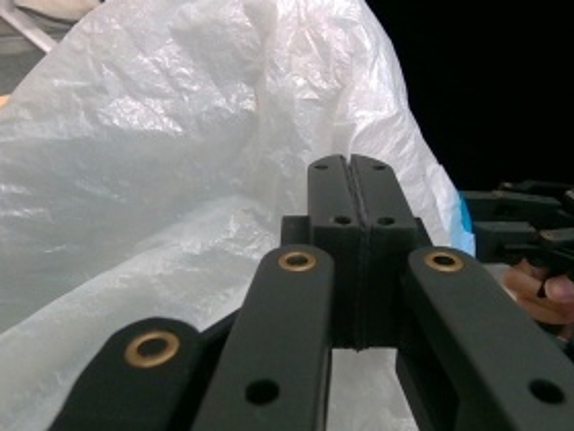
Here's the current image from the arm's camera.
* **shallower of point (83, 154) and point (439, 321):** Point (439, 321).
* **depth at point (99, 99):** 0.14 m.
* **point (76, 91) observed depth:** 0.14 m.
